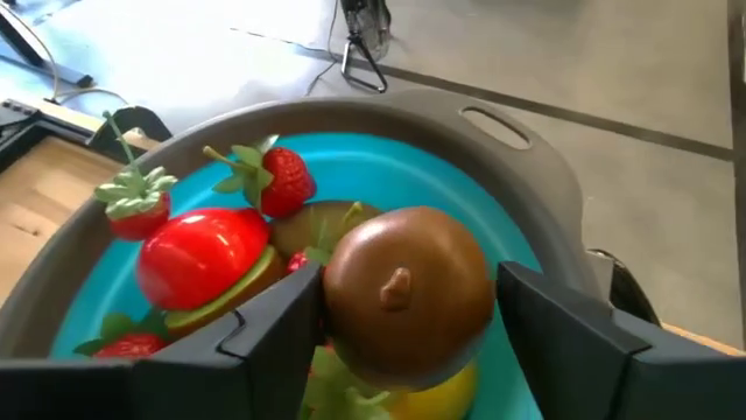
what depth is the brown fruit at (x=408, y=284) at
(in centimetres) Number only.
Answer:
8.6
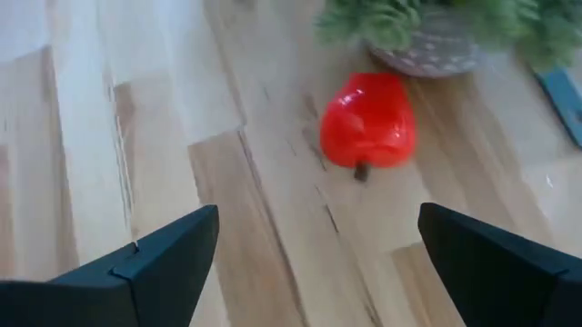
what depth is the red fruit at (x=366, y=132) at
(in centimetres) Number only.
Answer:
15.9
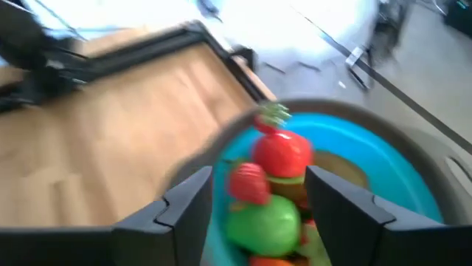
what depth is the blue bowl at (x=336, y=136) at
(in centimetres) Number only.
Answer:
23.9
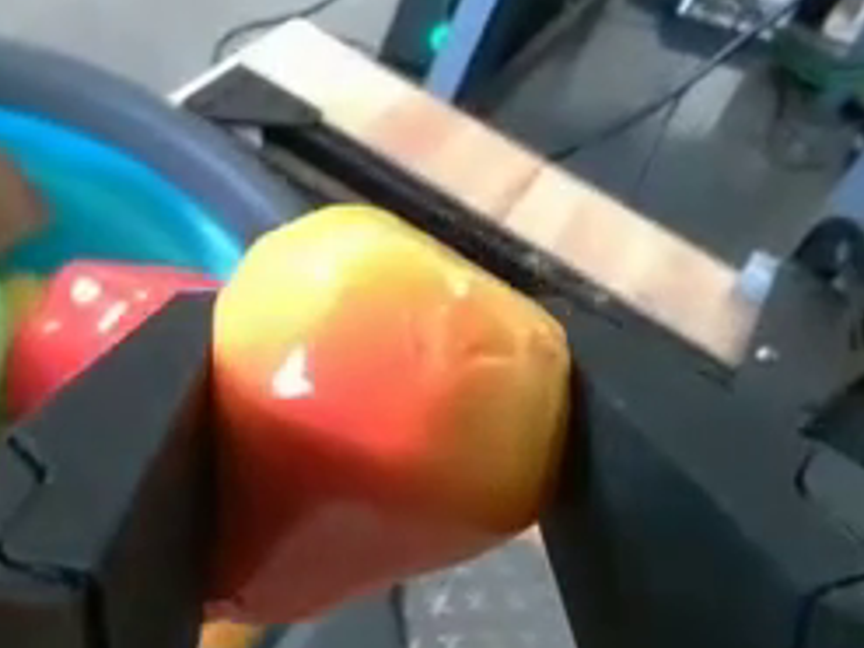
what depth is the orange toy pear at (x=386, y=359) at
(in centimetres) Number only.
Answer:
8.5
